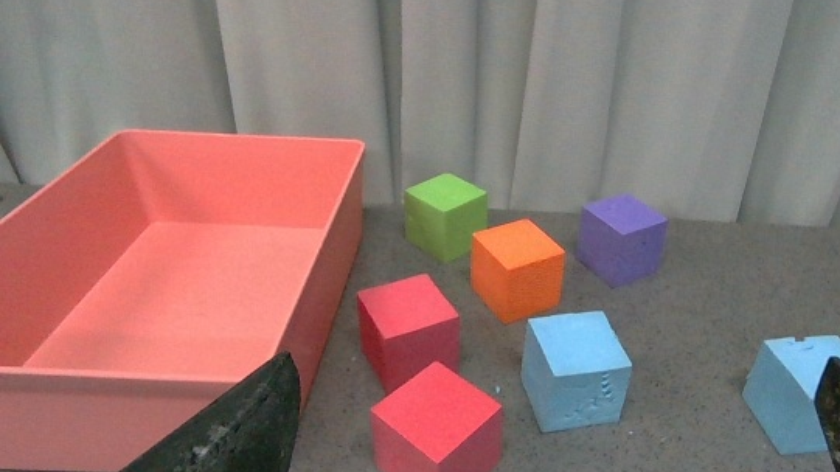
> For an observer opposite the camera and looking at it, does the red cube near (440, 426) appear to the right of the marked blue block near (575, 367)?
Yes.
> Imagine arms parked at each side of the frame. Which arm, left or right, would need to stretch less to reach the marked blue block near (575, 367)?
Right.
